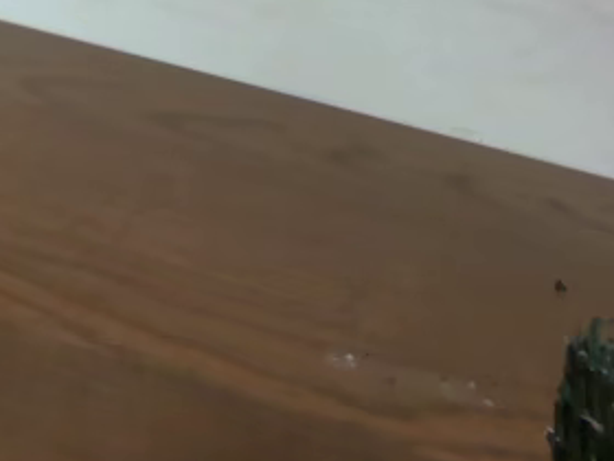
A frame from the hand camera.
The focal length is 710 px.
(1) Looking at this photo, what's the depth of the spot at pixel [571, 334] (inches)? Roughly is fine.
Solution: 17 in
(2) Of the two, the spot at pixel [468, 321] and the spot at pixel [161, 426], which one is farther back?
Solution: the spot at pixel [468, 321]
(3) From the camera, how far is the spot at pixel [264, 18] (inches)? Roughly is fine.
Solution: 23 in
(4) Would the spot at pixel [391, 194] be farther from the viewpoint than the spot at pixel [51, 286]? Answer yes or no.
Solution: yes
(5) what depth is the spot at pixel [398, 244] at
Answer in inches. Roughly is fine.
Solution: 18 in
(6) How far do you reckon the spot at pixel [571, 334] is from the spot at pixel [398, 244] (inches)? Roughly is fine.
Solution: 4 in
